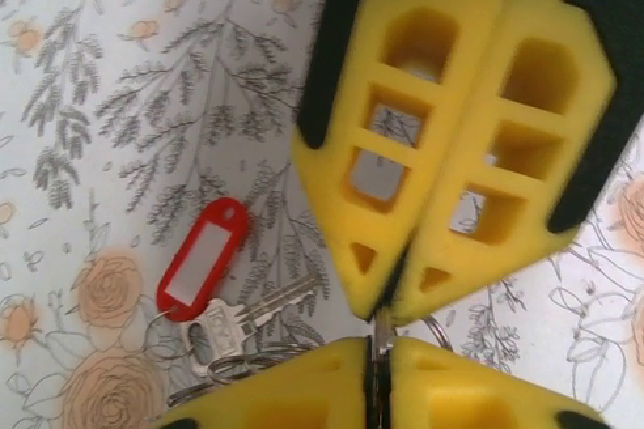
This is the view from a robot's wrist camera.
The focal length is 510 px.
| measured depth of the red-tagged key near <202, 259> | 18.8 cm |
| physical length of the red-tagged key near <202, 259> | 4.8 cm |
